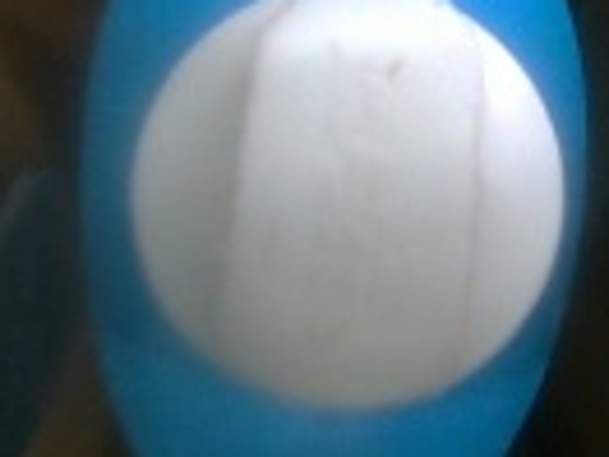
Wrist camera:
1. If I'm looking through this camera, how far away is the spot at pixel (302, 62)?
1) 15.8 cm
2) 7.2 cm
3) 3.3 cm
4) 1.5 cm
2
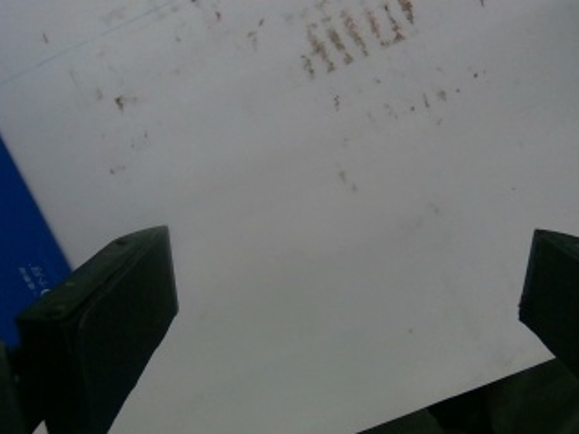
2. If I'm looking through this camera, how far away is the spot at pixel (335, 194)?
1) 24.4 cm
2) 15.6 cm
1
